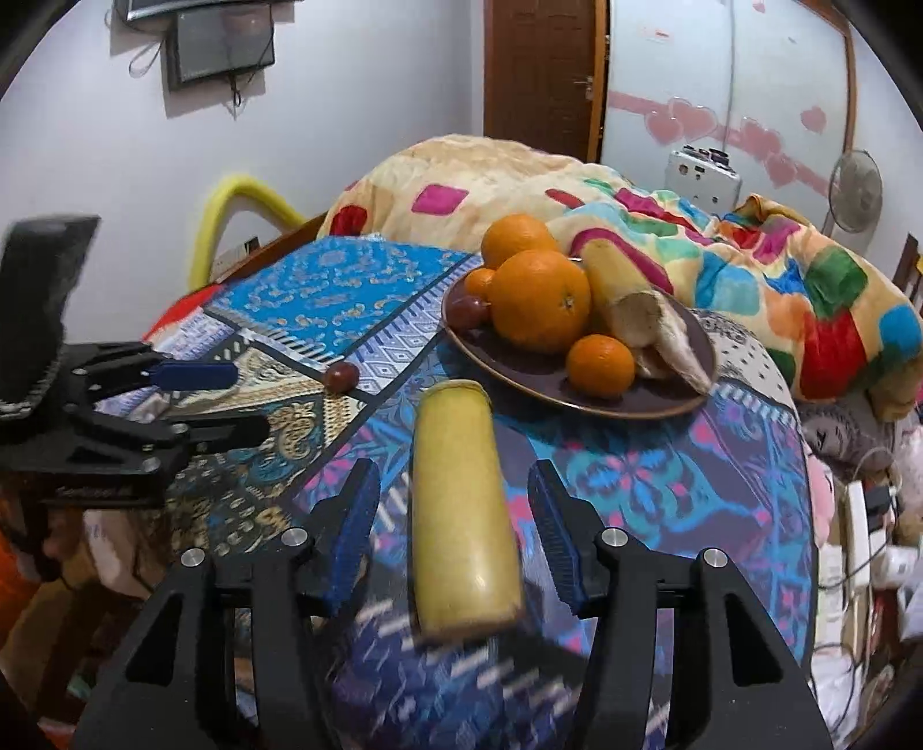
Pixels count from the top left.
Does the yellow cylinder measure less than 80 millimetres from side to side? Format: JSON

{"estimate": true}

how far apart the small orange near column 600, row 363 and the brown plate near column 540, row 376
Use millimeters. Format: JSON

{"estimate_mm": 40}

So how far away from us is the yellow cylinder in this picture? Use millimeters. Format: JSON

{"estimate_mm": 102}

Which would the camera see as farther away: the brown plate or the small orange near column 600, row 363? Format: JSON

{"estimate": "brown plate"}

